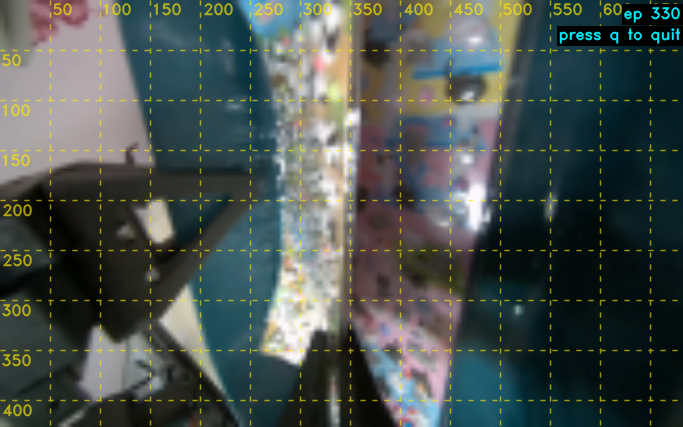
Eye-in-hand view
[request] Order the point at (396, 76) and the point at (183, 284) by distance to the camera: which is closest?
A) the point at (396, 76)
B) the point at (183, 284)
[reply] A
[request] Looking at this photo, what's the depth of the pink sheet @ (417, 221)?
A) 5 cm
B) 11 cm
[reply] B
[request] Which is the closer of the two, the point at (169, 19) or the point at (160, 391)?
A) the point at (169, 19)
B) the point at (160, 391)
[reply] A
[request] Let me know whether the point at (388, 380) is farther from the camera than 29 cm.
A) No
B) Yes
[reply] A
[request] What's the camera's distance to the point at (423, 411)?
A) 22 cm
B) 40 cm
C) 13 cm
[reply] C
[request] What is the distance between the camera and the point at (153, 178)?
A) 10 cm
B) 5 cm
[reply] A
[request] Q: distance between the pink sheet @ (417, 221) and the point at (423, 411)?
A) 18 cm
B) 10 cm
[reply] B
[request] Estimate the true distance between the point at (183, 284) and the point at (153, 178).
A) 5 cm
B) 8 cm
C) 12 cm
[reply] A
